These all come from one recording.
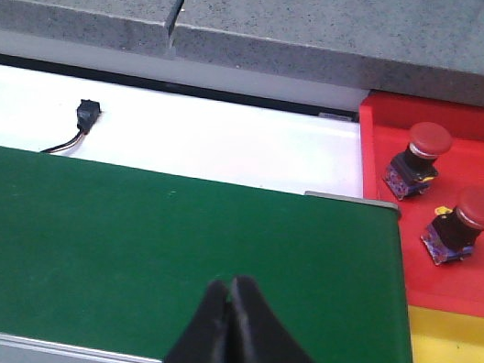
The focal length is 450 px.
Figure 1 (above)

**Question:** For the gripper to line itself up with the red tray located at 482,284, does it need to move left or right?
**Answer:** right

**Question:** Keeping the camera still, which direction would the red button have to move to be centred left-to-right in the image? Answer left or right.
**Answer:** left

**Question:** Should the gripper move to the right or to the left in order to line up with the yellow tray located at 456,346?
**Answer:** right

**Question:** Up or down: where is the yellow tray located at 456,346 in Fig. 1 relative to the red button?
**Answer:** down

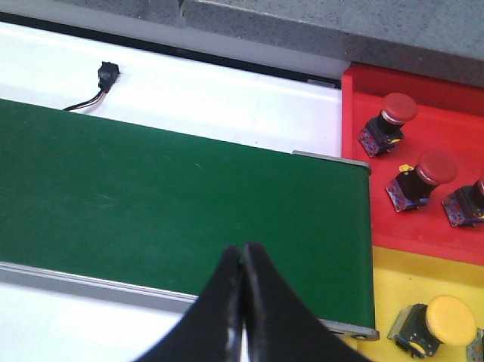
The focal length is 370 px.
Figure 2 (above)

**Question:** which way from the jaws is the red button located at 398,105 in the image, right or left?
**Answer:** right

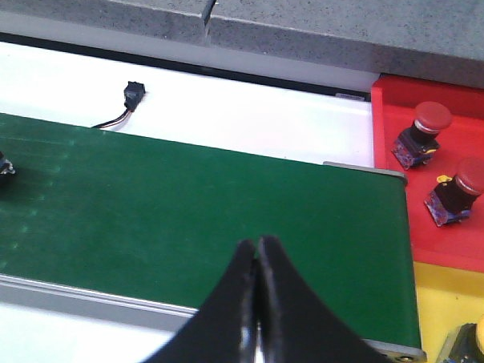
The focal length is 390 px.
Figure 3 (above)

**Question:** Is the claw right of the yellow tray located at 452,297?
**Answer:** no

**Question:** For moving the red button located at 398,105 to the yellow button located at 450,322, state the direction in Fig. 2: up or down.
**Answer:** down

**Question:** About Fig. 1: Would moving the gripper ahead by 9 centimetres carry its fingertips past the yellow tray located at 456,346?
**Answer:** no

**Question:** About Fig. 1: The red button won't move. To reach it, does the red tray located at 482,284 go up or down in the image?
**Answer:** up

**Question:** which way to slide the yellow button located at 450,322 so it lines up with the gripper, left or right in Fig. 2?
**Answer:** left

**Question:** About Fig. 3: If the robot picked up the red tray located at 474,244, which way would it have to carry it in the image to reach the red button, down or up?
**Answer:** up

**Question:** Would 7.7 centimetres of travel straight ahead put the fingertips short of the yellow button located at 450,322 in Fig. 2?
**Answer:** yes

